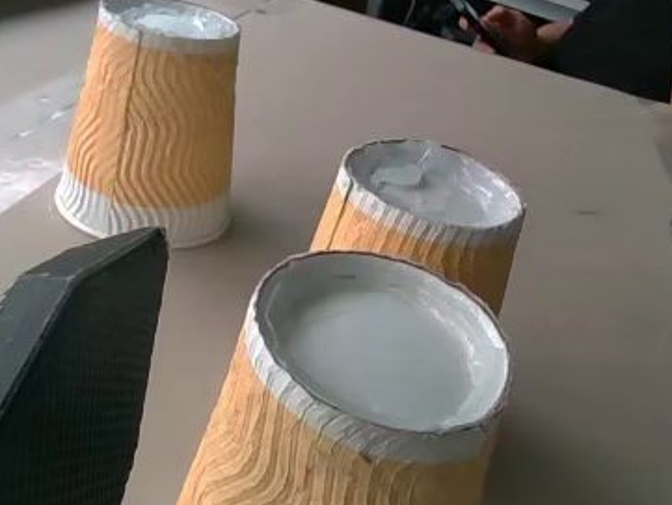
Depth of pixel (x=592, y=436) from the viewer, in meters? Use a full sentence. From where the picture was taken, pixel (x=592, y=436) is about 0.250 meters away.
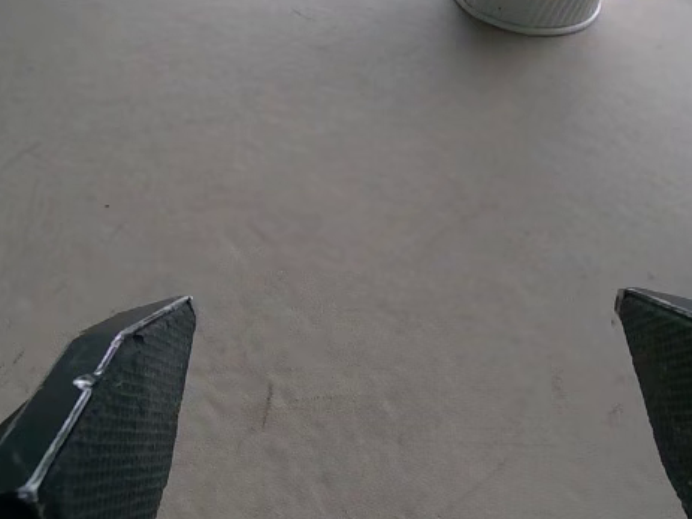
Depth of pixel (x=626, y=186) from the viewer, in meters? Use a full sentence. From where the picture was taken, pixel (x=626, y=186) is about 0.191 meters away.
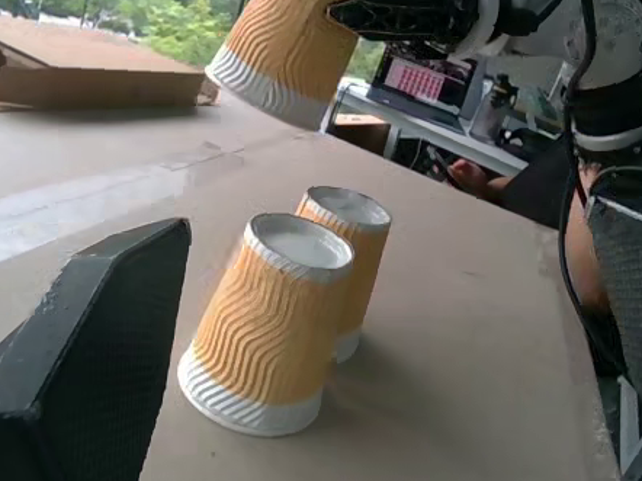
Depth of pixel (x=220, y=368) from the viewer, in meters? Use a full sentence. From where the picture was taken, pixel (x=220, y=368) is about 0.263 meters away.
